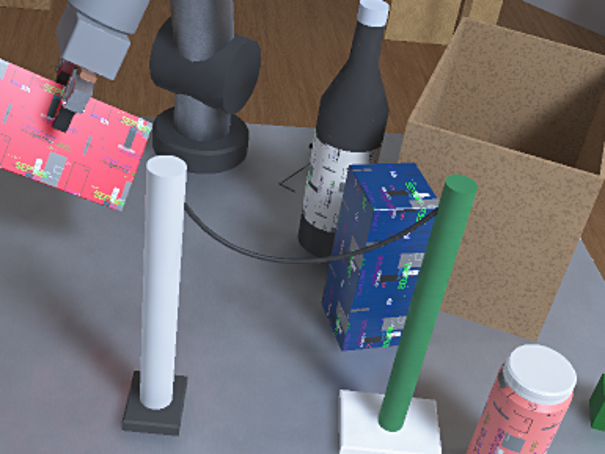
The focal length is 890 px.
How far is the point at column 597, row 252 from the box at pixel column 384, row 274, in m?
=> 2.094
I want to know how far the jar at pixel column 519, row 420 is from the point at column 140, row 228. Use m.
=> 0.514
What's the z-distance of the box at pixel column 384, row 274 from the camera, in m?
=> 0.883
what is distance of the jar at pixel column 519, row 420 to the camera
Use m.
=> 0.744
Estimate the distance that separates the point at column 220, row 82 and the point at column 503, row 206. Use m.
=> 0.380
